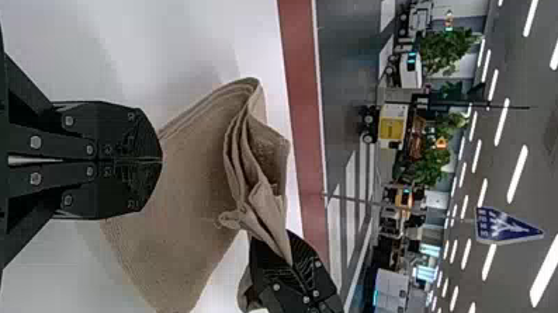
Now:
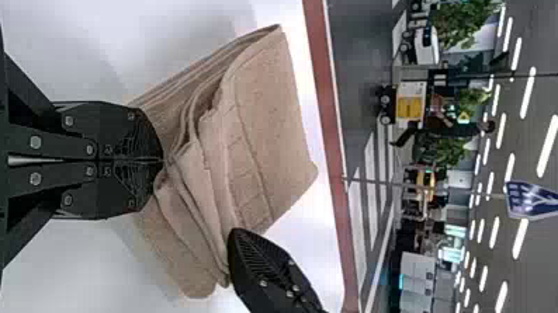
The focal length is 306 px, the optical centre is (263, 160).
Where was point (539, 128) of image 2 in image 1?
[510, 156]
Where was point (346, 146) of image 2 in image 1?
[328, 163]
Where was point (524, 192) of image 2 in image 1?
[492, 218]
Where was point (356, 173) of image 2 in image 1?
[336, 189]
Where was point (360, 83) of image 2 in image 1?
[345, 102]
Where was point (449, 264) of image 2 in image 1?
[422, 282]
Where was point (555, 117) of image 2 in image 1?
[525, 147]
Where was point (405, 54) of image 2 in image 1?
[390, 76]
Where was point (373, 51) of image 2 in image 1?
[359, 72]
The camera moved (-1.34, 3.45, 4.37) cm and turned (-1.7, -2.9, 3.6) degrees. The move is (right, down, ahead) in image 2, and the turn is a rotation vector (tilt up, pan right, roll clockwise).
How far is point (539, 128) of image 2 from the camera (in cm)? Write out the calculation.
Match in image 1: (510, 156)
Lens distortion: small
With the camera's turn undone = (510, 156) rotated by (1.7, 2.9, -3.6) degrees = (536, 130)
Shift in x = 536 - 539 = -3 px, too small to triangulate
Estimated depth ≈ 571.4 cm
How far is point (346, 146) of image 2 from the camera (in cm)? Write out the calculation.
Match in image 1: (328, 163)
Lens distortion: small
With the camera's turn undone = (328, 163) rotated by (1.7, 2.9, -3.6) degrees = (344, 149)
Shift in y = 149 - 146 = 3 px, too small to triangulate
Estimated depth ≈ 379.9 cm
